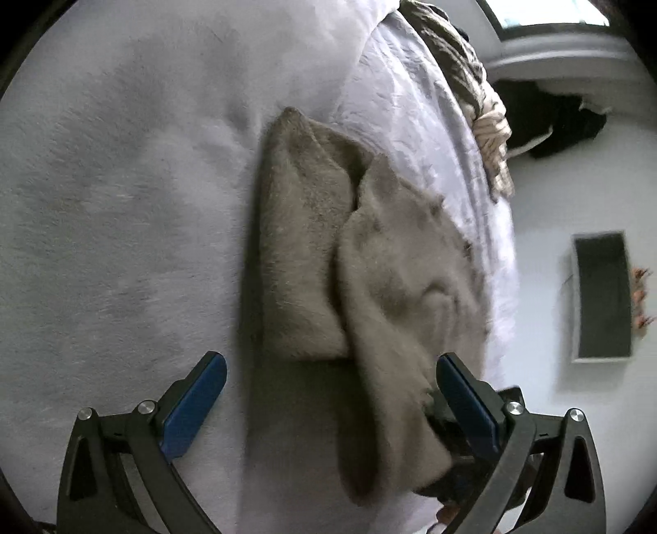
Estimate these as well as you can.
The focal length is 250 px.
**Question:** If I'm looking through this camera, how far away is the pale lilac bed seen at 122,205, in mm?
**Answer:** 71 mm

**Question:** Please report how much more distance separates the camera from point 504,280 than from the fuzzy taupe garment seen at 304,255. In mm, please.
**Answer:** 411 mm

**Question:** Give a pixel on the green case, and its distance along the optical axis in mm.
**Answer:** Green case not found

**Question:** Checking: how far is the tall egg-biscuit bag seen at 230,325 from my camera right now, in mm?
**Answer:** Not in the image

